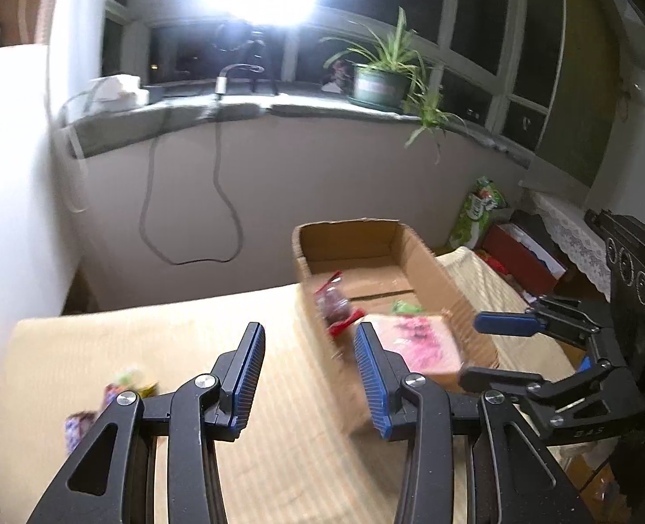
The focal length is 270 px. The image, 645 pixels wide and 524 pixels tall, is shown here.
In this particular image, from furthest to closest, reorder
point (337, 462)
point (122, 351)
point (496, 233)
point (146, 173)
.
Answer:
point (496, 233)
point (146, 173)
point (122, 351)
point (337, 462)

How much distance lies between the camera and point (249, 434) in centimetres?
20.3

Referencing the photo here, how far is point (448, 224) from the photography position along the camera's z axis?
91.6cm

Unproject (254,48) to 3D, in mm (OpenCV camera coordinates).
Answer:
(-153, -496, 472)

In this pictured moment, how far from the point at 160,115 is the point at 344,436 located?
575mm

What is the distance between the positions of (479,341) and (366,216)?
0.529 m

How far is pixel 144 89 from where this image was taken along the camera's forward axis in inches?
14.77

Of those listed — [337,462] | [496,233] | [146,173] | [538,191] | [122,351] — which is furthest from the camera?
[538,191]

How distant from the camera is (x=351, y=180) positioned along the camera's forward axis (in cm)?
64.8

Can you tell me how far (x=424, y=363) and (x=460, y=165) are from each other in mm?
739

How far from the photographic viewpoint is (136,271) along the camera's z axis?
557 millimetres

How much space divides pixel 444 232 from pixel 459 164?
273mm

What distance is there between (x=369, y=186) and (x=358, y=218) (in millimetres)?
95

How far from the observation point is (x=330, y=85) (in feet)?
3.329

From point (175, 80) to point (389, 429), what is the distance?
1.381m

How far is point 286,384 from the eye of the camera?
0.251 meters

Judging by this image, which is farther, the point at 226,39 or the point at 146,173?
the point at 226,39

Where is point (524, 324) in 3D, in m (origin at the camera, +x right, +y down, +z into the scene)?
(0.160, 0.049, 0.168)

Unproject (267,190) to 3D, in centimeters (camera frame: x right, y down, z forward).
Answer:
(-12.2, -16.0, 58.4)

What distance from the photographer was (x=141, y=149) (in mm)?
410

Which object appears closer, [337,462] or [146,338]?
[337,462]

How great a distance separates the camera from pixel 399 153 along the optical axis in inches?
25.45
